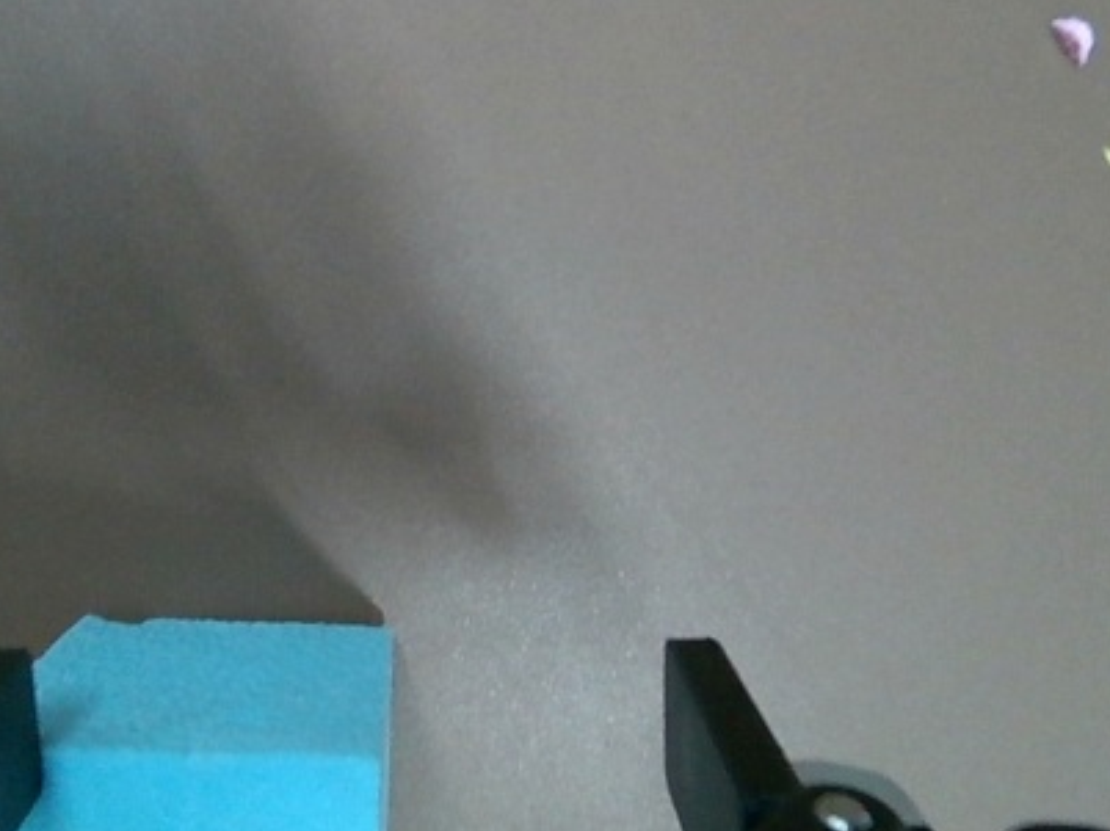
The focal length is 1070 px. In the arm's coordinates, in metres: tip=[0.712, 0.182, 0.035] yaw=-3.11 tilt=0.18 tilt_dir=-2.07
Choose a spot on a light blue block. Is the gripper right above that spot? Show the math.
Light blue block: pixel (211, 746)
Going straight down, the gripper lands at: (345, 593)
Gap right in the picture ~ -0.020 m
Gap up in the picture ~ -0.006 m
Picture right, in the arm's axes = (cos(yaw), sin(yaw)) = (cos(-3.11), sin(-3.11)) = (-1.000, -0.032)
Picture up, in the arm's axes = (-sin(yaw), cos(yaw)) = (0.032, -1.000)
Move = gap right * picture right + gap up * picture up = -0.020 * (-1.000, -0.032) + (-0.006) * (0.032, -1.000) = (0.020, 0.007) m
Goal = tip + move = (0.712, 0.182) + (0.020, 0.007) = (0.732, 0.189) m
Length of the move = sqrt(0.020**2 + 0.007**2) = 0.021 m
Lined up (within 0.02 m)? 0.021 >= 0.02, so no
